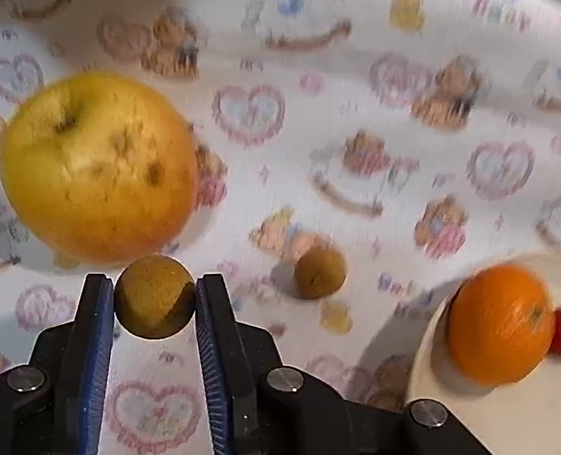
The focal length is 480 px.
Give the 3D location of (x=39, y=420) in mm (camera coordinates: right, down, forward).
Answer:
(-37, 33, 67)

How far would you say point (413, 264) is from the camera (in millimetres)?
245

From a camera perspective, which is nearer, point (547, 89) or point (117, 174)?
point (117, 174)

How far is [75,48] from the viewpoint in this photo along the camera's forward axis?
0.212m

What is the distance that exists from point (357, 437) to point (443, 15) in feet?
0.554

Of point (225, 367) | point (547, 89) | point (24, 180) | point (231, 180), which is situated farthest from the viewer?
point (231, 180)

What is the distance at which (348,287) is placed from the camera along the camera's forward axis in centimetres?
23.3

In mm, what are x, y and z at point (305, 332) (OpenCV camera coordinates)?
(12, 47, 210)

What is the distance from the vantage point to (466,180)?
0.231 meters

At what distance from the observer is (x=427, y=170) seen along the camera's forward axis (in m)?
0.231

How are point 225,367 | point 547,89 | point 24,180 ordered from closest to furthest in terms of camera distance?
point 225,367
point 24,180
point 547,89

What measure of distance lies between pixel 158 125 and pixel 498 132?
0.525ft

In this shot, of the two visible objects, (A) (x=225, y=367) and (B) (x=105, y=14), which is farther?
(B) (x=105, y=14)

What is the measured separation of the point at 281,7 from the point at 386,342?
15.3cm

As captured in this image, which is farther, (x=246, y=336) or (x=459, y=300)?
(x=459, y=300)

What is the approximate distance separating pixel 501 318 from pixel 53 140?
190 millimetres

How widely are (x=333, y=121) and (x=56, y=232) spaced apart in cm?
13.5

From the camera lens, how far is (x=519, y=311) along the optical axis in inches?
6.70

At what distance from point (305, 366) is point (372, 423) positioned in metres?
0.123

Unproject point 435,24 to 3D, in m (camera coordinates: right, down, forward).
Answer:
(0.070, -0.081, 0.182)

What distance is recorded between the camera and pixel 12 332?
182 millimetres

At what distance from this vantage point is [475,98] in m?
0.203

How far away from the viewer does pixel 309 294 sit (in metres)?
0.219
